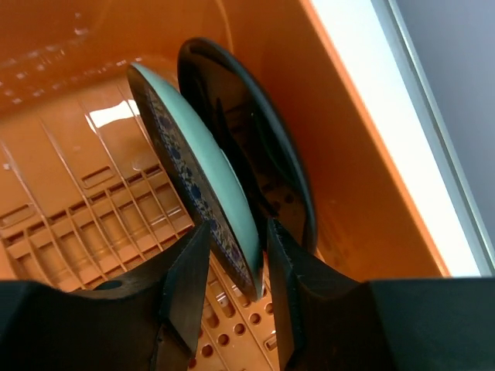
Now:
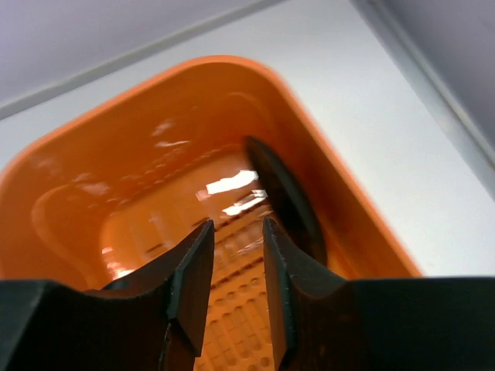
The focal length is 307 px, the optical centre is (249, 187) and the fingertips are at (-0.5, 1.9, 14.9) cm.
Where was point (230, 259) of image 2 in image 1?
[146, 227]
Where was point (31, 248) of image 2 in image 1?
out of view
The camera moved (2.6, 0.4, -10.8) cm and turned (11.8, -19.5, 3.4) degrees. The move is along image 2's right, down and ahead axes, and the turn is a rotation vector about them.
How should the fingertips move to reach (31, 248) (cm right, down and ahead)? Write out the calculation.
Match in image 1: out of view, so can't triangulate
Depth by eye ≈ 26.4 cm
Right of the camera ≈ -19.0 cm
Down from the camera ≈ 5.3 cm
From the fingertips = (right, down, depth) - fingertips = (-19.0, 5.3, 26.4) - (-0.5, 1.9, 14.9) = (-18.5, 3.4, 11.5) cm
Between the fingers? no
